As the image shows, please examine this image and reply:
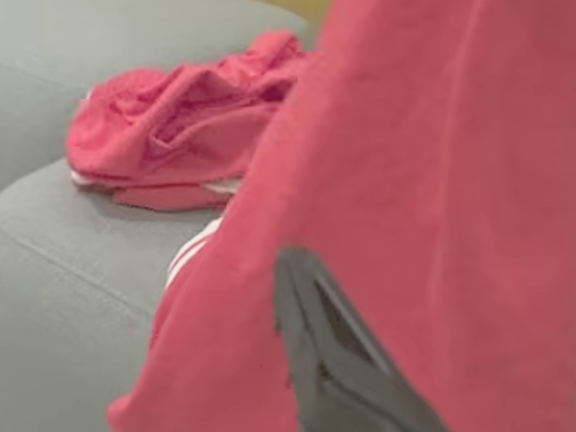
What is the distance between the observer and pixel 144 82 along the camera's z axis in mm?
515

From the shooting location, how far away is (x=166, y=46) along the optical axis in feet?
3.085

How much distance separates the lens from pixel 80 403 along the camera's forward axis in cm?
49.1

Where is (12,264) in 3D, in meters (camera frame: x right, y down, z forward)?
(-0.207, 0.037, 0.520)

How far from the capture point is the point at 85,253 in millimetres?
502

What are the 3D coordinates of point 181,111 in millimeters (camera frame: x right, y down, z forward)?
(-76, -75, 508)

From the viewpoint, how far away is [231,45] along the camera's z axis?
100.7 centimetres

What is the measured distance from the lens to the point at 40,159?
33.70 inches

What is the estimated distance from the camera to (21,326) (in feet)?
1.681

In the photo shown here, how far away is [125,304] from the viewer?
469mm

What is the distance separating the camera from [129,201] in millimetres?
536
